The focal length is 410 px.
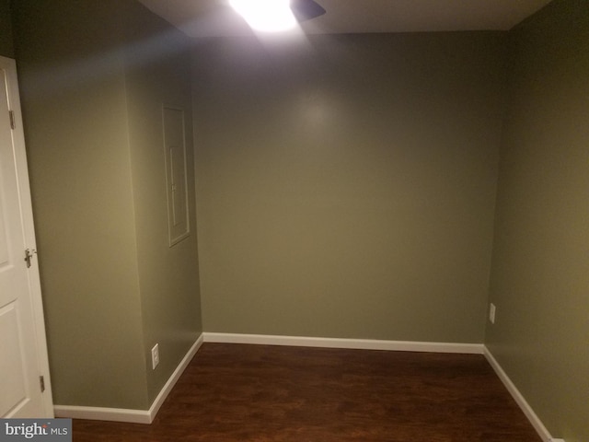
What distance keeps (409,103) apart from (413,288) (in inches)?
53.4

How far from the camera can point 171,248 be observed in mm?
2705

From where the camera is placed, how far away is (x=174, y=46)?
2.69 m

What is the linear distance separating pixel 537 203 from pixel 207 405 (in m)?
2.28

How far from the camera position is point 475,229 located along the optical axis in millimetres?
2992

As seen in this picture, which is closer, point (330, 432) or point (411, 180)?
point (330, 432)

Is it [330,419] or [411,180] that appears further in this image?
[411,180]

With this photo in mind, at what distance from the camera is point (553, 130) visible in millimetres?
2182

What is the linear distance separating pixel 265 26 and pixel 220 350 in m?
2.35

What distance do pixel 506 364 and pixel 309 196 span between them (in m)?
1.75

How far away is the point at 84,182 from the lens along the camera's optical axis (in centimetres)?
220

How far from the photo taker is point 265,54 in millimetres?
2932

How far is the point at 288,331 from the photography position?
330 cm

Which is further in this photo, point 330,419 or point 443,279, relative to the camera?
point 443,279

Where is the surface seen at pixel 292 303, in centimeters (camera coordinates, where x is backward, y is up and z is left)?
(-326, -65, 2)

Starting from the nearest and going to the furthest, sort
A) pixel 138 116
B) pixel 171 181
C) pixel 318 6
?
1. pixel 318 6
2. pixel 138 116
3. pixel 171 181

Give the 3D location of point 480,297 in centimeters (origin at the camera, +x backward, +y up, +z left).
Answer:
(-308, -57, -139)

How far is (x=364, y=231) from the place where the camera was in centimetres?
309

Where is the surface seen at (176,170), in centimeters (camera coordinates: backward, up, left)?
(-276, 34, 79)

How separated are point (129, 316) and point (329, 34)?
2.23m

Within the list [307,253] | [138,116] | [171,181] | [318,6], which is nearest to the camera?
[318,6]

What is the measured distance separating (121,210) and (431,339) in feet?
7.91

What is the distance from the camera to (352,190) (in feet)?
9.98
